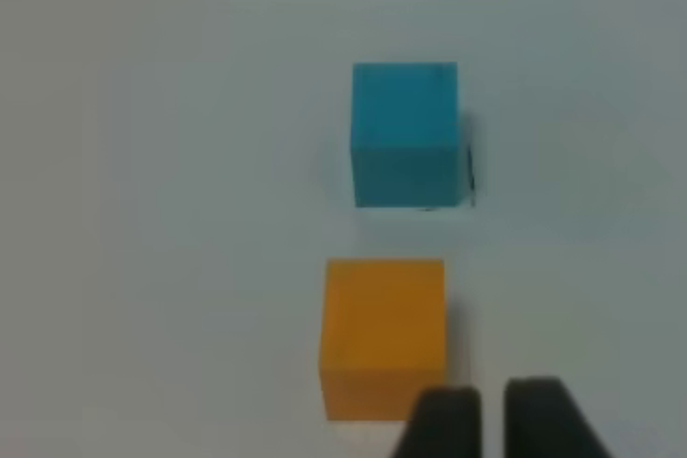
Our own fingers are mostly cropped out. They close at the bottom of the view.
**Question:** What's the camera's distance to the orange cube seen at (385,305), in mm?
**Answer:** 372 mm.

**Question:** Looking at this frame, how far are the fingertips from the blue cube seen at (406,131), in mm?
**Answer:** 301 mm.

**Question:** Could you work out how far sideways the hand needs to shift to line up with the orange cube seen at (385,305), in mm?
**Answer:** Left 15 mm.

